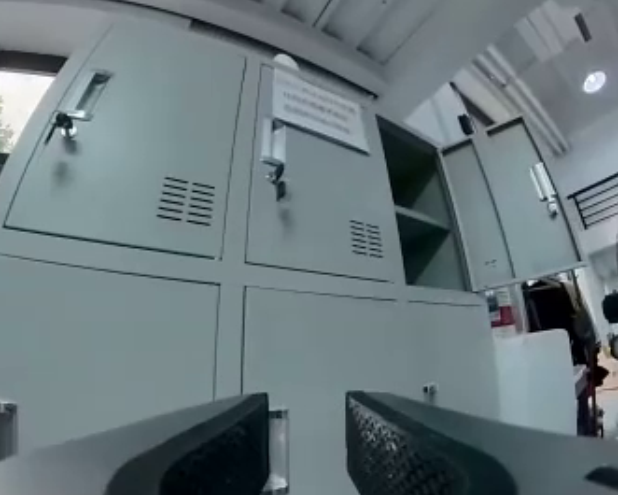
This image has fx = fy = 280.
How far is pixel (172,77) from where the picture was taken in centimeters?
39.1 cm.
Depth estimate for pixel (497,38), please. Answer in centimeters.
110.0 cm.
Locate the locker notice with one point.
(322,111)
